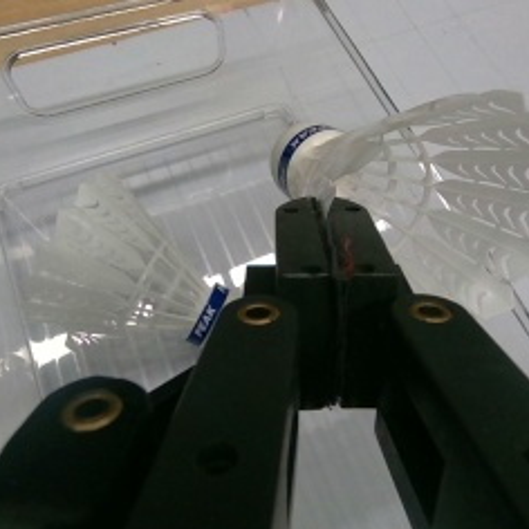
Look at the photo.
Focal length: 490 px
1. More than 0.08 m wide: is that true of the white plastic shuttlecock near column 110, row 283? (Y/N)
N
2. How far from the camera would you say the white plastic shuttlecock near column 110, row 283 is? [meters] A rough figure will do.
about 0.16 m
